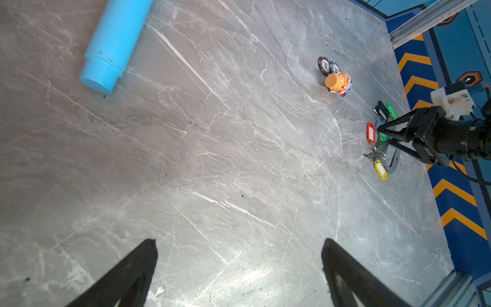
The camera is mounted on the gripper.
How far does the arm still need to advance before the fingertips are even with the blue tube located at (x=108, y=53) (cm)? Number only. 11.9
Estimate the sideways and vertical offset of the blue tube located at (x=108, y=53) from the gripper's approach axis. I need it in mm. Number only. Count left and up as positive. (118, 91)
